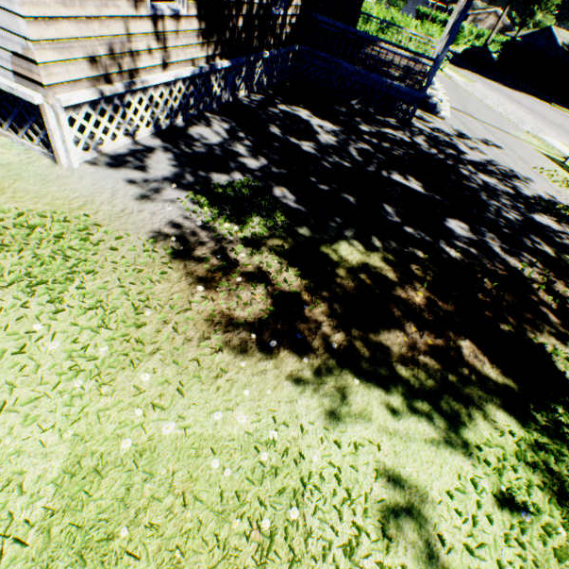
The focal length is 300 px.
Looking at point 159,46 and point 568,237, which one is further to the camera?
point 568,237

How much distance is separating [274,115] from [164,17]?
388 centimetres

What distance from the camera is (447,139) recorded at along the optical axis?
11380 mm

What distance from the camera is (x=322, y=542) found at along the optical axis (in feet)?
8.35

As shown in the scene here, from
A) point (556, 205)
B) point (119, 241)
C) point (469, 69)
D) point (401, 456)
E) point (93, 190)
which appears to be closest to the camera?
point (401, 456)

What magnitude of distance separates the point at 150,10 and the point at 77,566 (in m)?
7.00

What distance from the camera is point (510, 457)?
3.43 m

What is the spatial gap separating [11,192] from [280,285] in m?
3.98

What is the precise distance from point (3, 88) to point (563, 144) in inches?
886

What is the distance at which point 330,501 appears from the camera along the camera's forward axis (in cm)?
273

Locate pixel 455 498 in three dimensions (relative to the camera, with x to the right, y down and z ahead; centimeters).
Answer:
(165, 207, 295)

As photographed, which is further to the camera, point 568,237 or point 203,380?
point 568,237

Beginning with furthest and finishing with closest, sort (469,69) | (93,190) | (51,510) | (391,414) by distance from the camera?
(469,69)
(93,190)
(391,414)
(51,510)

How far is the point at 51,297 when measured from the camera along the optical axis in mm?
3367

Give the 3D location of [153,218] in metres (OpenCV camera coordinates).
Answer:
(-2.00, -1.01, 4.60)

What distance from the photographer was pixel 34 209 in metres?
4.15

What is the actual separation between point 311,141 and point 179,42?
3683mm

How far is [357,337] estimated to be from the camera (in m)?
4.03

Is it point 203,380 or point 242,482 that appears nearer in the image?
point 242,482

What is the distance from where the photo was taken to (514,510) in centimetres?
307

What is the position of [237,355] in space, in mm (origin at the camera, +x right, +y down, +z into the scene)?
(-535, 799, 3456)

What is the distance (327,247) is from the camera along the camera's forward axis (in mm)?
5156

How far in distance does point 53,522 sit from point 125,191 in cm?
424
